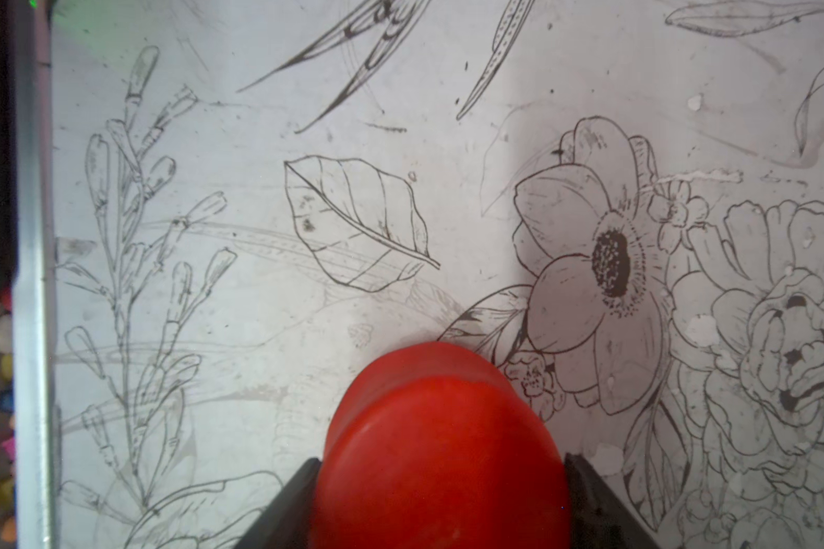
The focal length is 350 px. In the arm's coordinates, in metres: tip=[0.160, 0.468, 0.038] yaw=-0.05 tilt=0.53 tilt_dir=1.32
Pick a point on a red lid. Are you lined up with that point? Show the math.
Red lid: at (438, 475)
Going straight down, the gripper lands at: (445, 479)
Offset right in the image: about -0.003 m
Offset up in the image: about 0.008 m
Image right, in the arm's axes = (cos(yaw), sin(yaw)) = (cos(-0.05), sin(-0.05)) = (0.999, -0.050)
Image up, in the arm's axes = (-sin(yaw), cos(yaw)) = (0.050, 0.999)
Move = offset right * image right + offset up * image up = -0.003 * (0.999, -0.050) + 0.008 * (0.050, 0.999) = (-0.003, 0.008) m
New position = tip + move = (0.160, 0.468) + (-0.003, 0.008) = (0.157, 0.476) m
Length of the move = sqrt((-0.003)^2 + 0.008^2) = 0.009 m
Lined up (within 0.02 m)? 0.009 < 0.02, so yes
